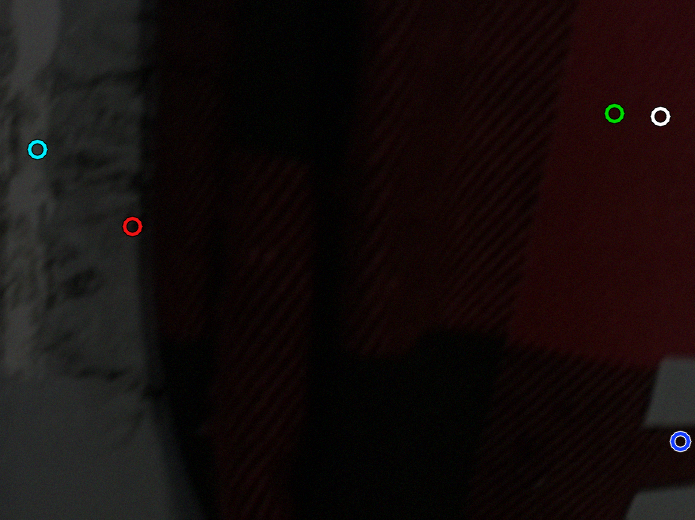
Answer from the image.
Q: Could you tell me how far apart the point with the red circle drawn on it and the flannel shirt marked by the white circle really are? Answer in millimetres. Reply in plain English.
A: 53 mm
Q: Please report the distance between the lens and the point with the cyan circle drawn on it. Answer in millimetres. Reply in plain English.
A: I'd estimate 81 mm.
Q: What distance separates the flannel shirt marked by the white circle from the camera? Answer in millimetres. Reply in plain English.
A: Approximately 77 mm.
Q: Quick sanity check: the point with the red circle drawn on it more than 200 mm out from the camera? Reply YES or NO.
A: NO.
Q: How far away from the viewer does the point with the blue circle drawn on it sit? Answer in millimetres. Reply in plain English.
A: About 86 mm from the camera.
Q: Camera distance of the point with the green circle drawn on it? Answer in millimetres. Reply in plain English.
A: It's about 75 mm away.
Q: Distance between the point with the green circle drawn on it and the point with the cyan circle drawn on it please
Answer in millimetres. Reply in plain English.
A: 55 mm or so.
